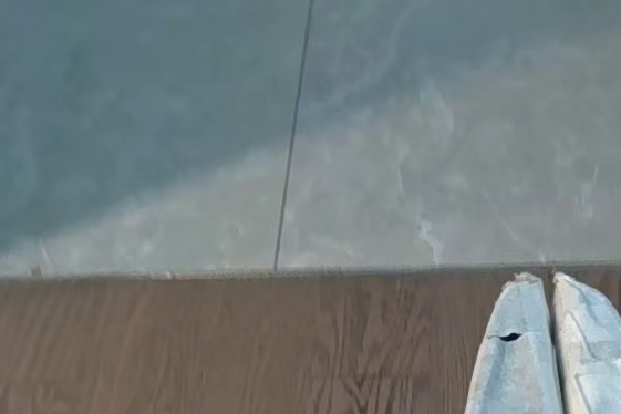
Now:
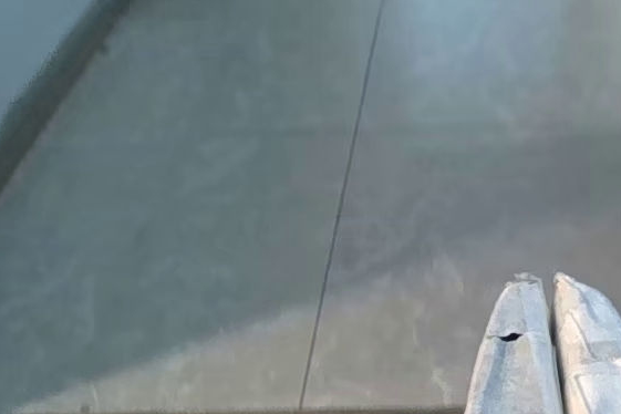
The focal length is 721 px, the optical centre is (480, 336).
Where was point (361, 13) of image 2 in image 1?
out of view
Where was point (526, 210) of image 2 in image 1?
[527, 27]
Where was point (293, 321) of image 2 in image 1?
[262, 166]
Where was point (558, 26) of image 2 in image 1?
out of view
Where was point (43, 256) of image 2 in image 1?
out of view
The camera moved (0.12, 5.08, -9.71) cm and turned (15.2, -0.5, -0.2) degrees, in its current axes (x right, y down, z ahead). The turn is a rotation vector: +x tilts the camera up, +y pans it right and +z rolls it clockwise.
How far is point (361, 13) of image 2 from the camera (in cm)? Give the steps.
Same point in image 1: out of view, so can't triangulate
Depth by eye: about 162.2 cm
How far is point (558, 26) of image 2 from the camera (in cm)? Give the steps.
Same point in image 1: out of view, so can't triangulate
Depth by eye: about 156.1 cm
